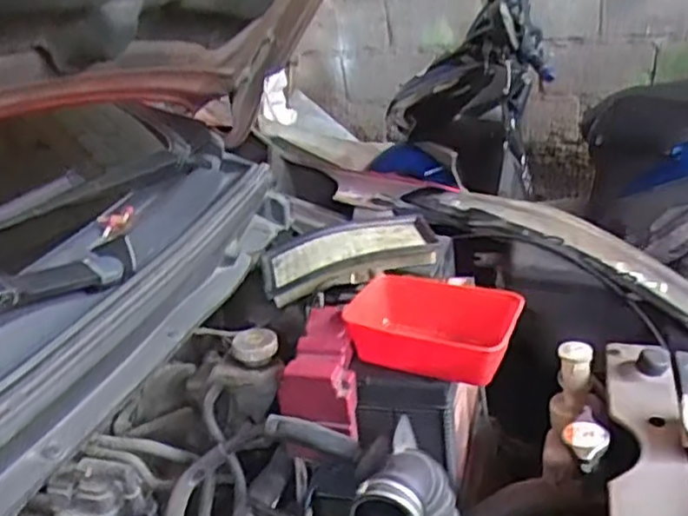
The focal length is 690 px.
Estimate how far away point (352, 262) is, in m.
0.982
